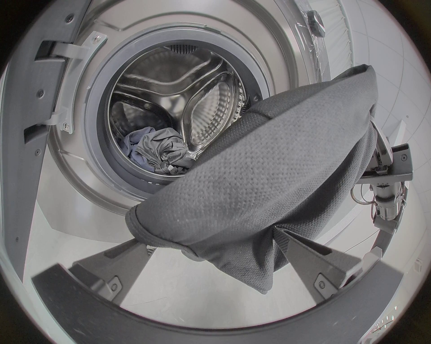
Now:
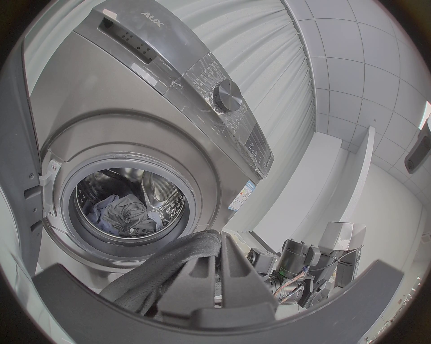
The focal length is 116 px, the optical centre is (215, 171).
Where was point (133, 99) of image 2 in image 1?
out of view
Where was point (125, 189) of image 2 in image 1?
[161, 125]
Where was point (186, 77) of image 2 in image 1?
out of view
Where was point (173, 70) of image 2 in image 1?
out of view
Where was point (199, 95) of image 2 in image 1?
[297, 11]
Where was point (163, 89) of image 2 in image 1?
out of view
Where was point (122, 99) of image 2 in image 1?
out of view
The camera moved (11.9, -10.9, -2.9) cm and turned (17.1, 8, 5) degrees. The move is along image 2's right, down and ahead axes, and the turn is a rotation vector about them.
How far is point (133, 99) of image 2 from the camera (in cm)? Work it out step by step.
In image 1: out of view, so can't triangulate
Estimated depth ≈ 12.8 cm
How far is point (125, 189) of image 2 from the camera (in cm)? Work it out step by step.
In image 1: (161, 125)
Lens distortion: too large to triangulate
Estimated depth ≈ 42.6 cm
